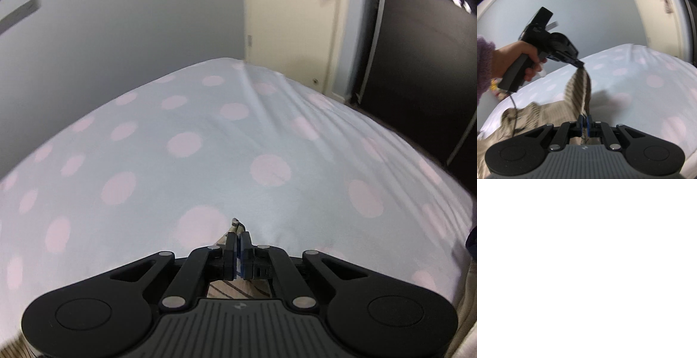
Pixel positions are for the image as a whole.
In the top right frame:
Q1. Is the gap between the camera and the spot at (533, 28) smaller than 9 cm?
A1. No.

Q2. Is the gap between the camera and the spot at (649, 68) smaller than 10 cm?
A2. No.

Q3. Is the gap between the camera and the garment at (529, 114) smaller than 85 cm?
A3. Yes.

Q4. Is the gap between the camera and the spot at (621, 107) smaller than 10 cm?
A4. No.

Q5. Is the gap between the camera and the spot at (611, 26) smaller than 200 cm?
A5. Yes.

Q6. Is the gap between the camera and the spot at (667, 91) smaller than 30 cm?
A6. Yes.

